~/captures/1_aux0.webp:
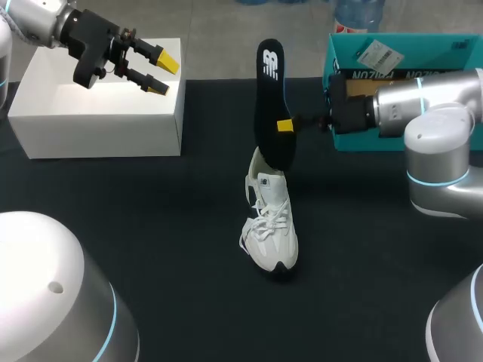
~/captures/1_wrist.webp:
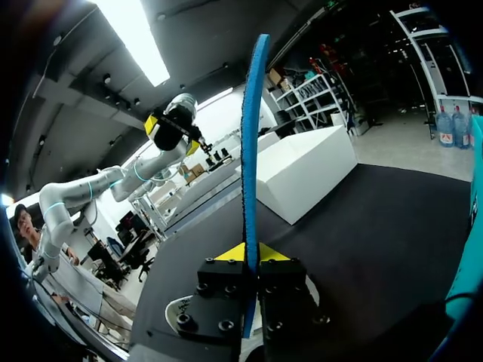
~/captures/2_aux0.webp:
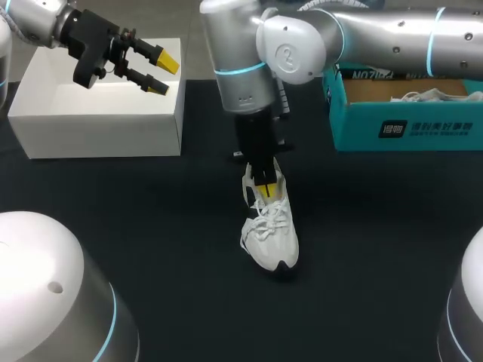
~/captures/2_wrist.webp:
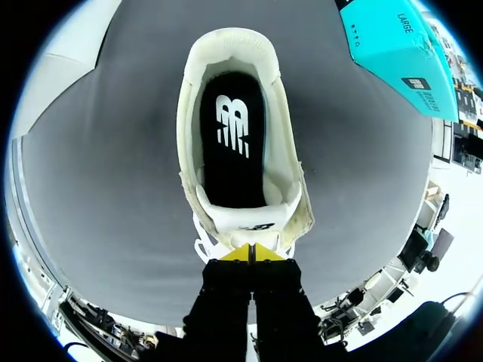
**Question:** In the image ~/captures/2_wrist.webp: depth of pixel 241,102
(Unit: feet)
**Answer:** Close to 0.4 ft.

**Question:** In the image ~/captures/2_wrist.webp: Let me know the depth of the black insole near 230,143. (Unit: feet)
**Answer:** 0.5 ft or so.

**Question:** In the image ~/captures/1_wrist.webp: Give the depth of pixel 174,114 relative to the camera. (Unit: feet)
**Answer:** 1.0 ft.

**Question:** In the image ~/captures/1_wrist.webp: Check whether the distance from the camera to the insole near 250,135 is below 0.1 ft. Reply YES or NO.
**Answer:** NO

